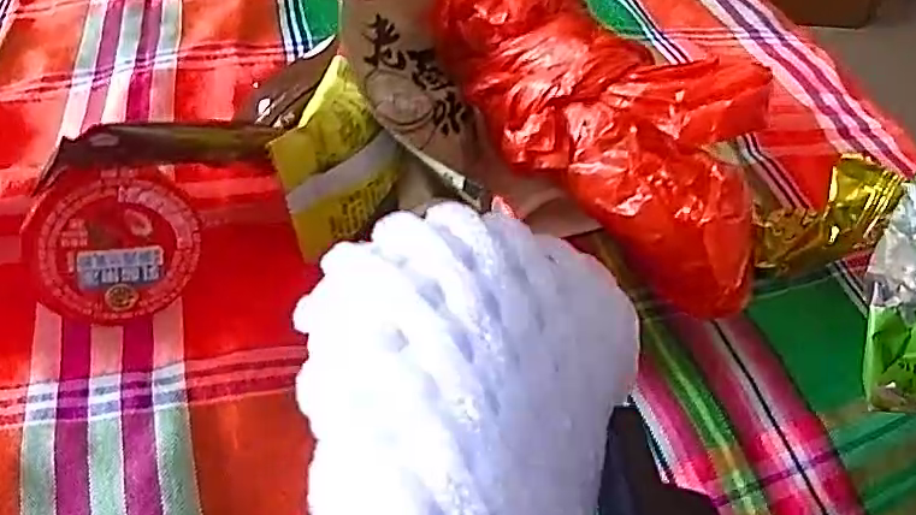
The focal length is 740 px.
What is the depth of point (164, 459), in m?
0.15
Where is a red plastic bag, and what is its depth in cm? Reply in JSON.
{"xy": [577, 102], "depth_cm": 19.0}
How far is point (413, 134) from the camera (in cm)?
18.7
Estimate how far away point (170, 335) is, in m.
0.17
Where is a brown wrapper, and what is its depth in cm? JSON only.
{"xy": [791, 238], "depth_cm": 22.5}
